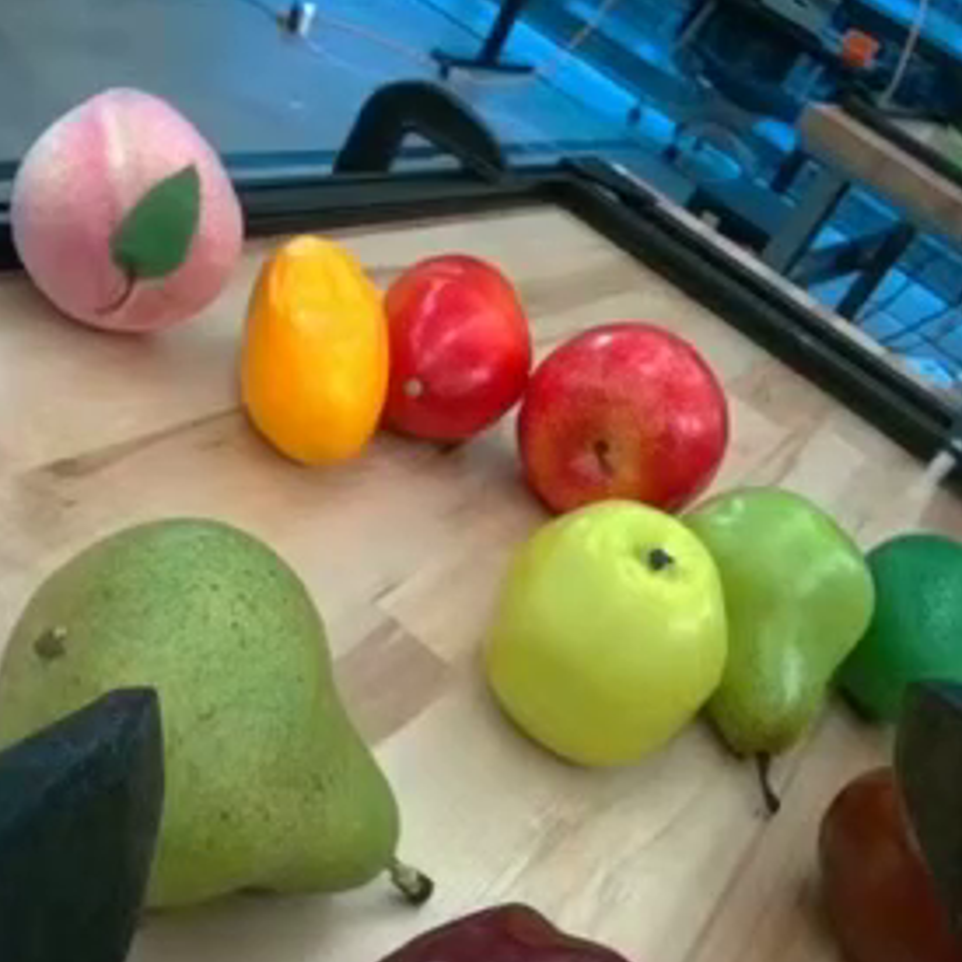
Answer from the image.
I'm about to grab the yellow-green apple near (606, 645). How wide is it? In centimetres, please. My estimate is 7.5 cm.
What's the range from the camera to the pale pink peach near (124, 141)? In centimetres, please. The depth is 37.6 cm.
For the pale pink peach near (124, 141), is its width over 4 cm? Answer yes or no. Yes
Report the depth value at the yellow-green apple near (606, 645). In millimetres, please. It's about 315 mm away.
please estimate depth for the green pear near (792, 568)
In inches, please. It's about 14.8 in away.
